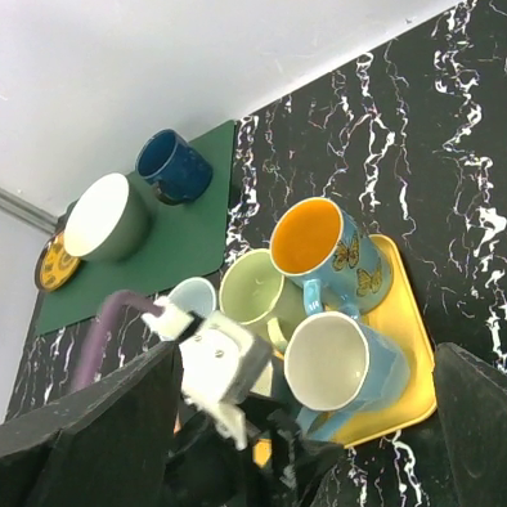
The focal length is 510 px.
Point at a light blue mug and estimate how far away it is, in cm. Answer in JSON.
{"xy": [346, 368], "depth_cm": 44.3}
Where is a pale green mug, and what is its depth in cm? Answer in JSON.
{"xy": [258, 296], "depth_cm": 59.2}
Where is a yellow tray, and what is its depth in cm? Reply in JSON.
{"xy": [398, 317], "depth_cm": 52.4}
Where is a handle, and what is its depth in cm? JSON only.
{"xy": [274, 330], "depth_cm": 50.6}
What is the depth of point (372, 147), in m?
0.65
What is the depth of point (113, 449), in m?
0.10
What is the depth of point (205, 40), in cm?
72.9
